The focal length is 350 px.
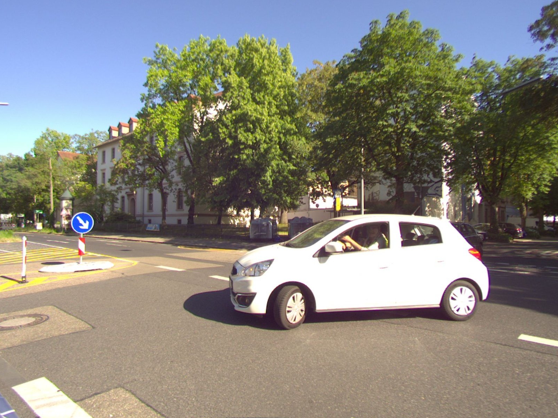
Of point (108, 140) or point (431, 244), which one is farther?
point (108, 140)

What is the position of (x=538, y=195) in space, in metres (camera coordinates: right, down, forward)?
(28.51, -1.44, 40.47)

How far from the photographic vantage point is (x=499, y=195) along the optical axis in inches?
1217

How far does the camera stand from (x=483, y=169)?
31.2 meters

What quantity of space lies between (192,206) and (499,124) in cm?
2640

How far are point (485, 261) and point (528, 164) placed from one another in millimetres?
34397

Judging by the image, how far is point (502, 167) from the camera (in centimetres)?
3113

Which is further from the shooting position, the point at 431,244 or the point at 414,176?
the point at 414,176

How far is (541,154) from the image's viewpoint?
31.8 metres

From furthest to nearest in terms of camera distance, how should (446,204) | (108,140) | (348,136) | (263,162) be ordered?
(108,140) → (446,204) → (263,162) → (348,136)

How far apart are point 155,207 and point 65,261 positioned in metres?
35.8

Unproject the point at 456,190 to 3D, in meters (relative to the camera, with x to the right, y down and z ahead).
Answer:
(18.51, -1.93, 37.92)

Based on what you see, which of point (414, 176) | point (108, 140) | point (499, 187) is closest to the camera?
point (414, 176)

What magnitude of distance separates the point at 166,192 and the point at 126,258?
33867 millimetres

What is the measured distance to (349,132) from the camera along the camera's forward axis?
16.2 m

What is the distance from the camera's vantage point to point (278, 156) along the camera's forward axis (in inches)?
1030

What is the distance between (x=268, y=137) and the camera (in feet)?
89.0

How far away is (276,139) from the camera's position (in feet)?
87.1

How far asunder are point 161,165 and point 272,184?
49.4 ft

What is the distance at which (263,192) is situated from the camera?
86.0 feet

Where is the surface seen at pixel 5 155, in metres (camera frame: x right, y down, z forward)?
(-58.12, -10.98, 70.34)

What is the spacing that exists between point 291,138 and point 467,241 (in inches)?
876

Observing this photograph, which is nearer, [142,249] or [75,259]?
[75,259]
